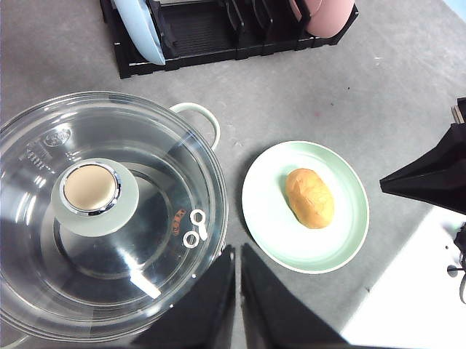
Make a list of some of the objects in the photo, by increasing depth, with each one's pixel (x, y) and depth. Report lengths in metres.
1. pot with glass lid: [113, 205], 0.271 m
2. light blue plate: [135, 16], 0.389 m
3. bread roll: [310, 199], 0.469 m
4. light green plate: [269, 218], 0.503 m
5. black dish rack: [189, 33], 0.563 m

